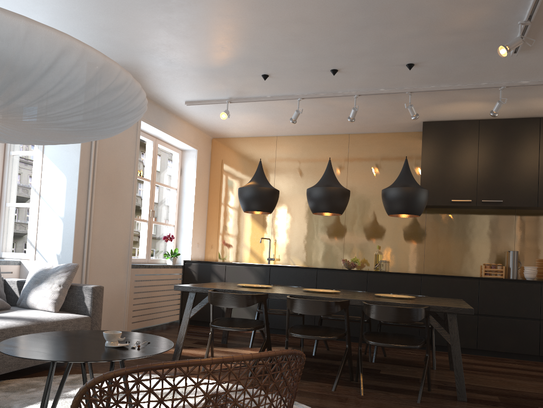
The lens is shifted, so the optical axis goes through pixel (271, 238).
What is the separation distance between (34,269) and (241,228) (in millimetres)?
3436

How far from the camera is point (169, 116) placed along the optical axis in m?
6.07

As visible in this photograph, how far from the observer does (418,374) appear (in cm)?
423

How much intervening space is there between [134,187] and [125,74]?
377cm

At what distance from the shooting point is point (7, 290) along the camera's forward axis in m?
4.23

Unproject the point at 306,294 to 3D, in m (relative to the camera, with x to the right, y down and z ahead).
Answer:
(0.30, 0.47, 4.03)

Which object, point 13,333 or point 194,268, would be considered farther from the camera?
point 194,268

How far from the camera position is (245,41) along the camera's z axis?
398cm

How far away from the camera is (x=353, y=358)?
187 inches

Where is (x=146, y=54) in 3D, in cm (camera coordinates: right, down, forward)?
(-117, -171, 436)

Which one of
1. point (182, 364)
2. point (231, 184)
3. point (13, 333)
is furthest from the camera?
point (231, 184)

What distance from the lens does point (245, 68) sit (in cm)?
454

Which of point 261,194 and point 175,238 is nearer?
point 261,194

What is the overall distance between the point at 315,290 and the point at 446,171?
249cm

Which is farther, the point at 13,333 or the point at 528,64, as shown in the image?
the point at 528,64

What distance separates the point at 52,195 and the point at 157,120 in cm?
174

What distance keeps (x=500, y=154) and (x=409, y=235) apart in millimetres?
1482

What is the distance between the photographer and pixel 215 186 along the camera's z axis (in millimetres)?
7219

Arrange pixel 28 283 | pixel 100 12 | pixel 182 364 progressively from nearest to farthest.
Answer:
pixel 182 364 → pixel 100 12 → pixel 28 283

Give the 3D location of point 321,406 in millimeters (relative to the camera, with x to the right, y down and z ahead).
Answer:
(331, 1111, 3128)

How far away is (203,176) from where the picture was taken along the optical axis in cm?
706

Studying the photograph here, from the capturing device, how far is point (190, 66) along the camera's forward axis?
4575mm

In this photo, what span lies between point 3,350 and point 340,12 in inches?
121
